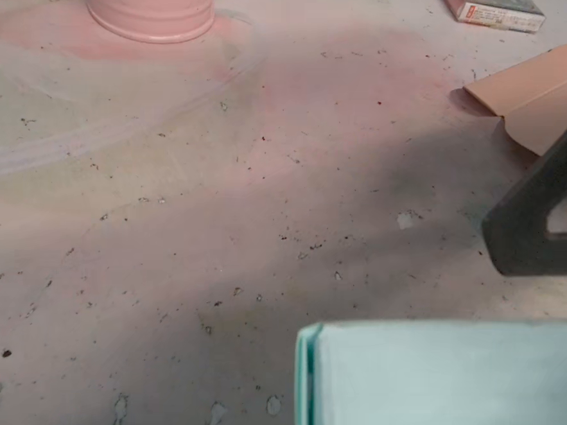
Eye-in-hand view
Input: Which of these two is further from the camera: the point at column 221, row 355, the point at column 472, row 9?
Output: The point at column 472, row 9.
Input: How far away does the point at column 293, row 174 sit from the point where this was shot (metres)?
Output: 0.268 m.
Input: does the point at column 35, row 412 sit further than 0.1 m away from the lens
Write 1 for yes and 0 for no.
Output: 1
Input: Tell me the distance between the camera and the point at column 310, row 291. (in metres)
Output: 0.221 m.
